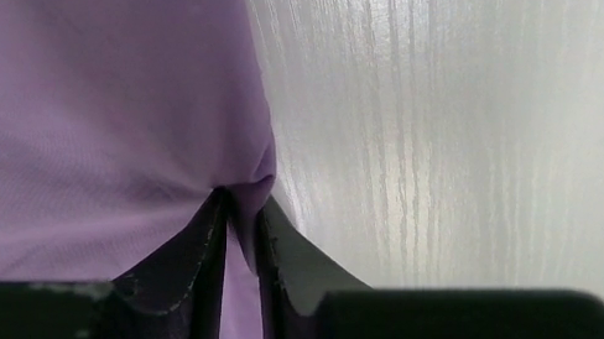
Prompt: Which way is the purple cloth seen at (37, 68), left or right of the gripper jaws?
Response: Left

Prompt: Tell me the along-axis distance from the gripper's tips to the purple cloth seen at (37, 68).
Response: 0.8 centimeters

